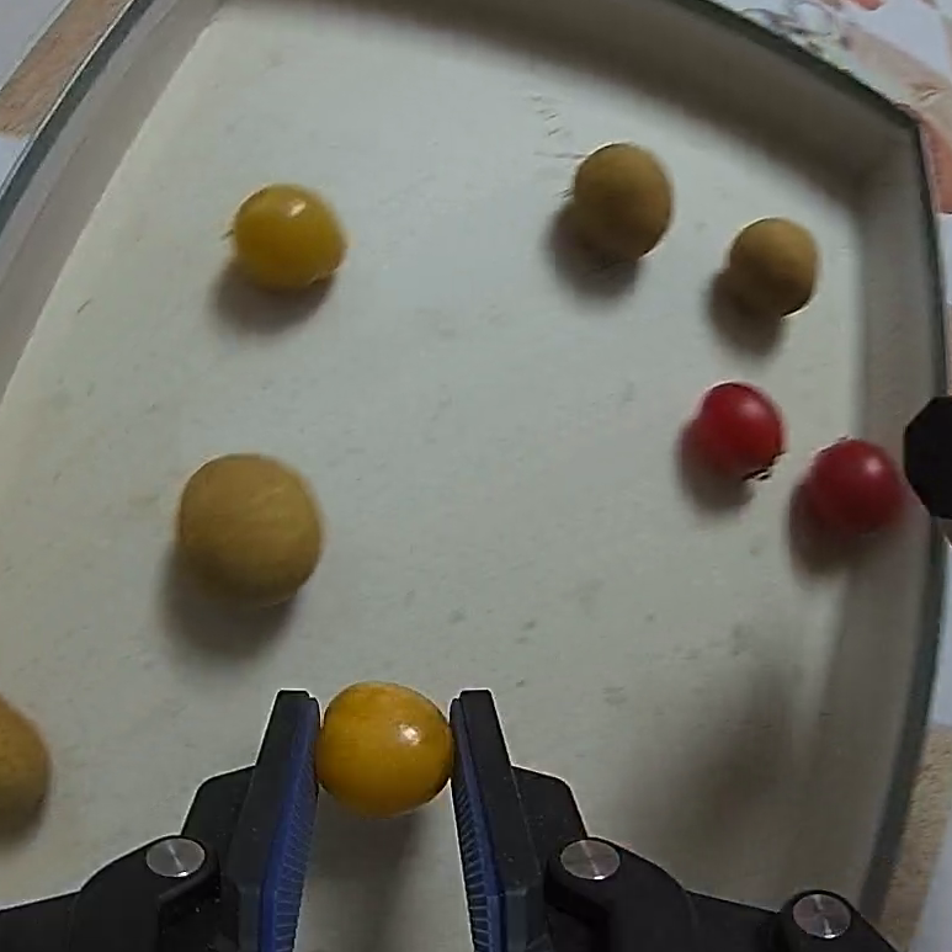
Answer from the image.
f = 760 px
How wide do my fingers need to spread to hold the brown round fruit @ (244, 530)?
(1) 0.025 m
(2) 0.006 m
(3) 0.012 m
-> (1) 0.025 m
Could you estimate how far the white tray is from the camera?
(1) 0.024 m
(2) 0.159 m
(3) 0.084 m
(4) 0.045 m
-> (2) 0.159 m
